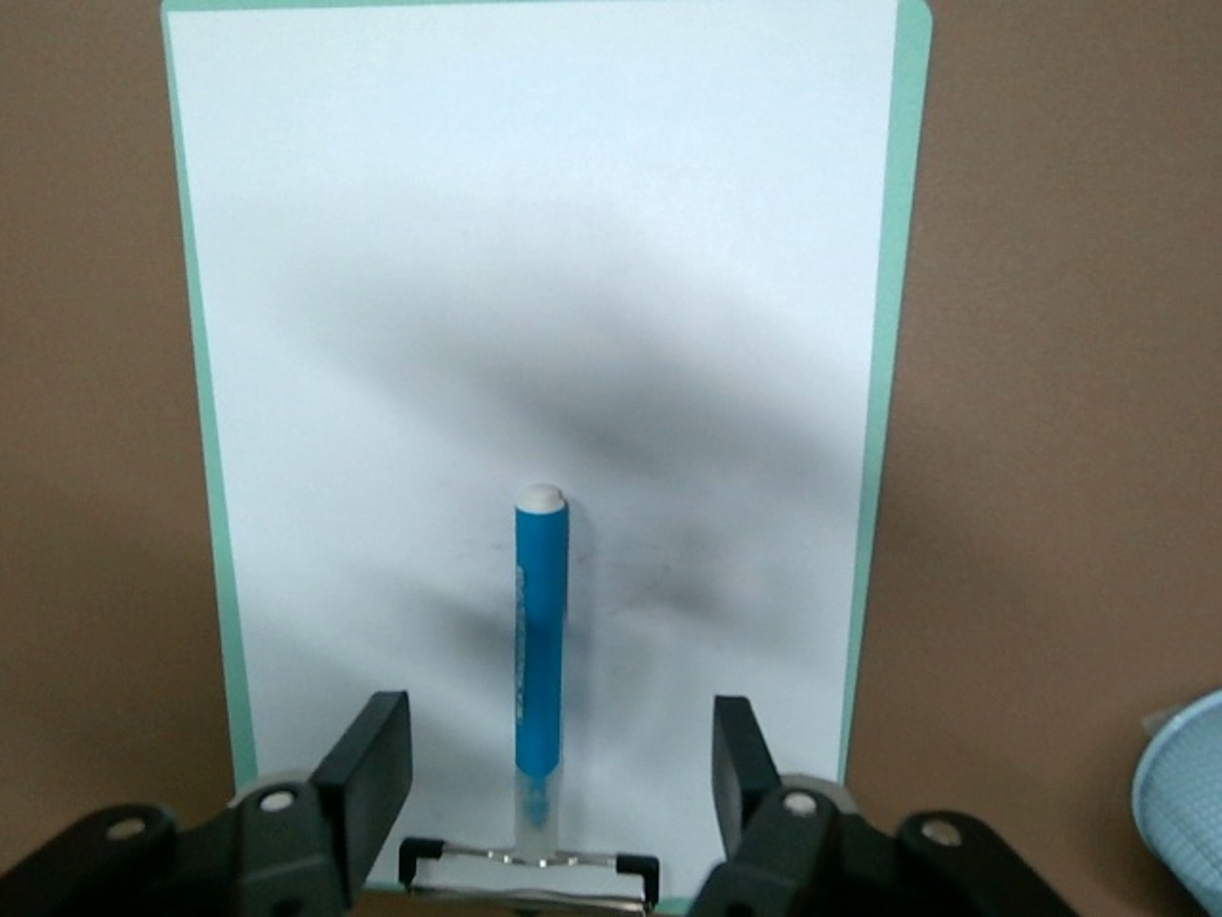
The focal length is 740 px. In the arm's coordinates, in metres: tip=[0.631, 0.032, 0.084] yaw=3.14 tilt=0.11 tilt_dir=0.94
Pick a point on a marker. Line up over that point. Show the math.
Marker: pixel (539, 642)
Spot straight below the gripper: (596, 589)
Offset right in the picture ≈ -0.018 m
Offset up in the picture ≈ -0.013 m
Picture right, in the arm's axes = (cos(yaw), sin(yaw)) = (cos(3.14), sin(3.14)) = (-1.000, 0.002)
Picture up, in the arm's axes = (-sin(yaw), cos(yaw)) = (-0.002, -1.000)
Move = offset right × picture right + offset up × picture up = -0.018 × (-1.000, 0.002) + (-0.013) × (-0.002, -1.000) = (0.018, 0.013) m
New position = tip + move = (0.631, 0.032) + (0.018, 0.013) = (0.649, 0.045) m
Distance to move = √(0.018² + 0.013²) = 0.022 m
Lined up before the move (within 0.02 m)? 0.022 ≥ 0.02, so no
